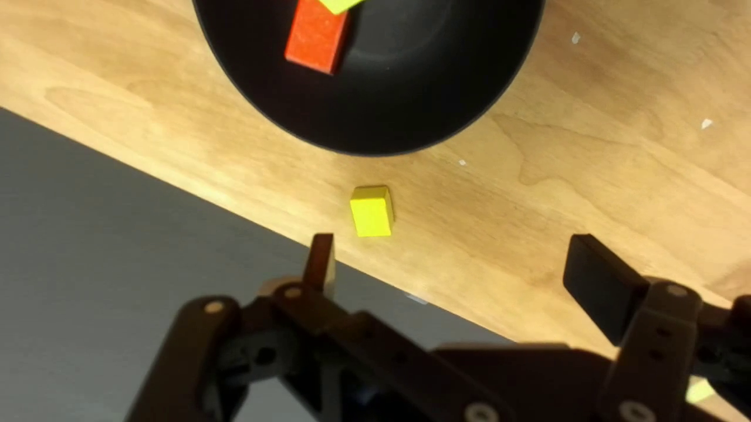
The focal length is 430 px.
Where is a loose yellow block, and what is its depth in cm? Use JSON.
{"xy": [372, 218], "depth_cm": 33.8}
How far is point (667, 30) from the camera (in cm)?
24.9
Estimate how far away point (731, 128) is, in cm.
27.6
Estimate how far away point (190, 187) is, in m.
0.375
